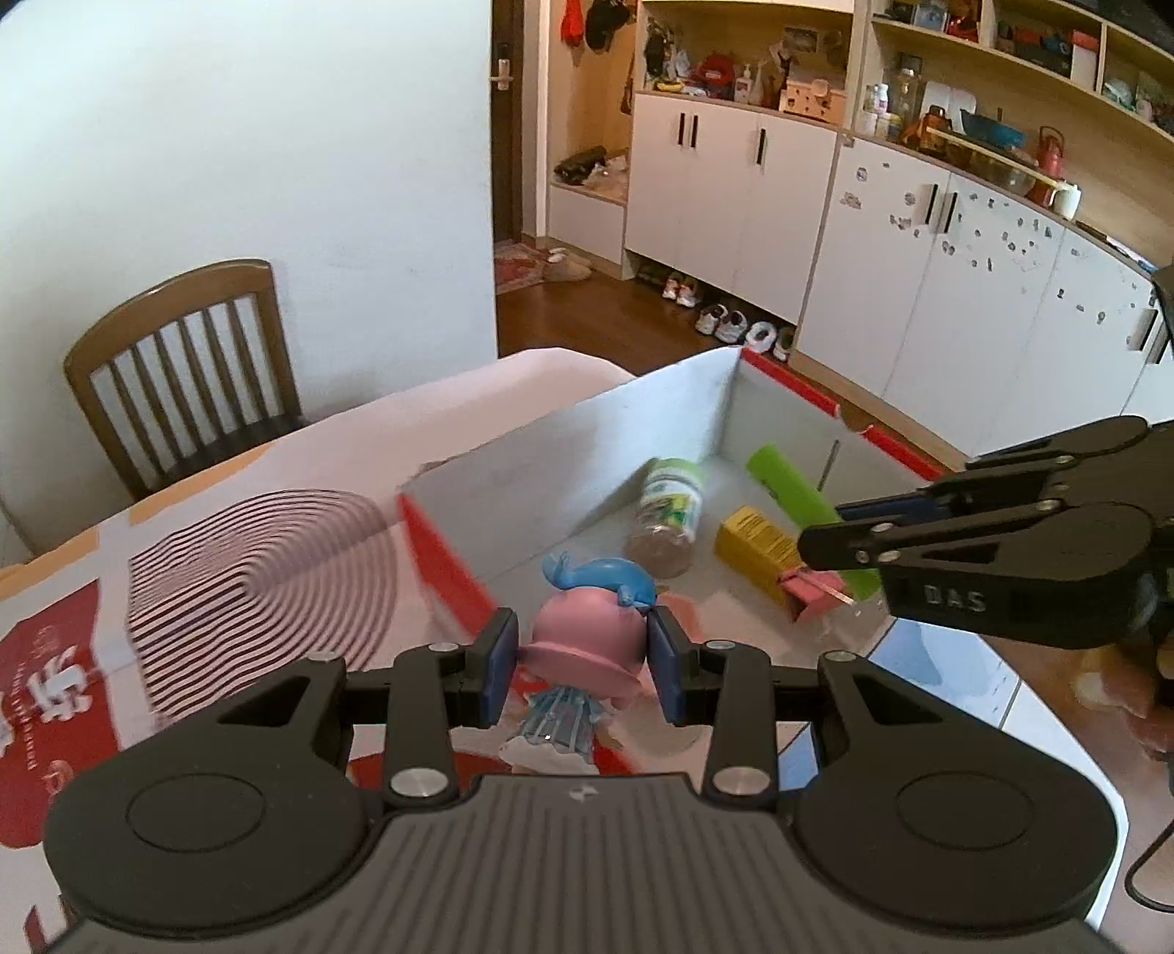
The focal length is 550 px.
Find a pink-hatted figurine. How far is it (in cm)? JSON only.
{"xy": [588, 641], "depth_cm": 13.9}
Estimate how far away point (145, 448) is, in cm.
84.1
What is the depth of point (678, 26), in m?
1.80
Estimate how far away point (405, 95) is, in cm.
85.7
